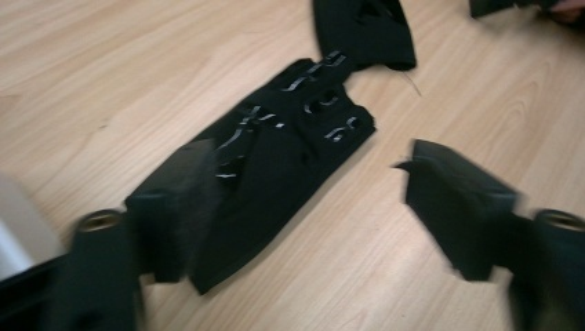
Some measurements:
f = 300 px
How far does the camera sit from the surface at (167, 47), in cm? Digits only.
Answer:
26.4
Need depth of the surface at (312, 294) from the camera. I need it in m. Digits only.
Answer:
0.203
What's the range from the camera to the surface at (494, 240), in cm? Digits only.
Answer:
6.8
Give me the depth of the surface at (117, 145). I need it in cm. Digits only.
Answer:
22.2
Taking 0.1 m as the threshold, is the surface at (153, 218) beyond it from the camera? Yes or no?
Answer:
No
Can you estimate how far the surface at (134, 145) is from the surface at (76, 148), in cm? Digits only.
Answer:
4.0
